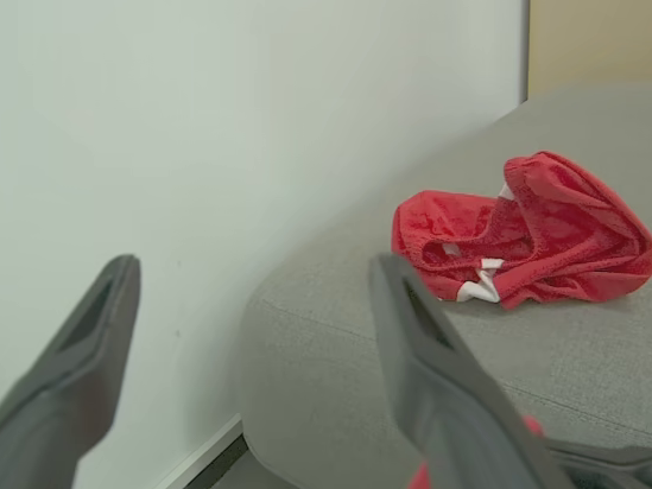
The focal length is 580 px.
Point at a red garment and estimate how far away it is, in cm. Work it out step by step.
Position in the image: (549, 242)
Edges: (517, 157), (528, 299)
Size in the image = √((528 − 517)² + (299 − 157)²) = 142 px
Physical size ≈ 12.5 cm
Distance from the camera = focal length × physical size / size in the image = 580 × 12.5 / 142 = 51.1 cm
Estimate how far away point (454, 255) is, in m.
0.534
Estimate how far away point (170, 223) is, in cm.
69.7
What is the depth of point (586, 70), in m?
1.303
